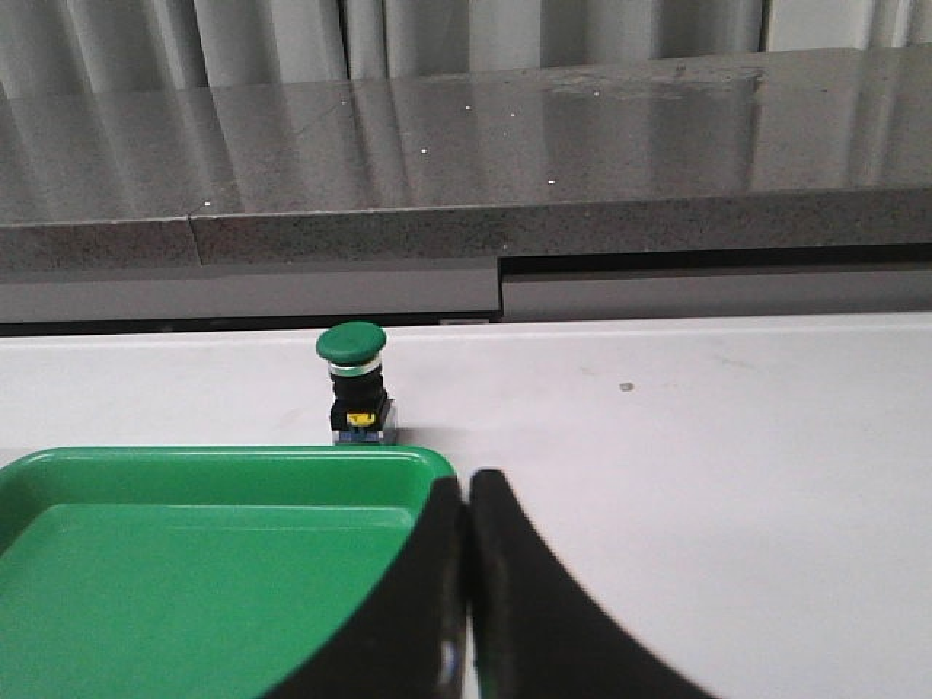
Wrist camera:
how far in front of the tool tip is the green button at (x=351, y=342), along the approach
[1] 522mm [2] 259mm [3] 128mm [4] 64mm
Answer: 2
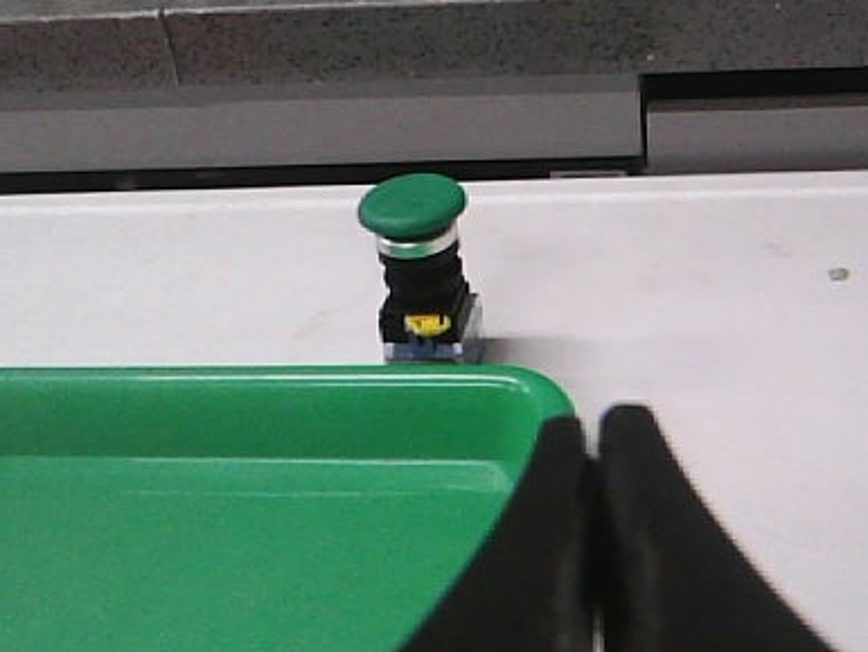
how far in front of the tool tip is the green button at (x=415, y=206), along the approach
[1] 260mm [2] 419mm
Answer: 1
